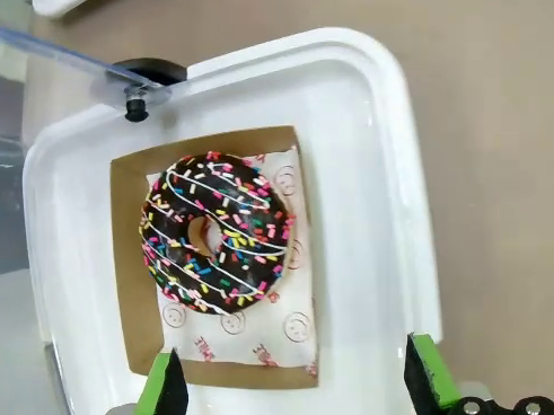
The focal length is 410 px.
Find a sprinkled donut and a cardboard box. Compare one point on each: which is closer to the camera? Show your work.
Sprinkled donut: pixel (218, 187), depth: about 21.6 cm
Cardboard box: pixel (138, 303), depth: about 26.0 cm
Depths: 21.6 < 26.0
Answer: sprinkled donut
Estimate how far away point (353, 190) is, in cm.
22.9
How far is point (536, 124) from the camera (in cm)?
20.1
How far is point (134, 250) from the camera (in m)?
0.260
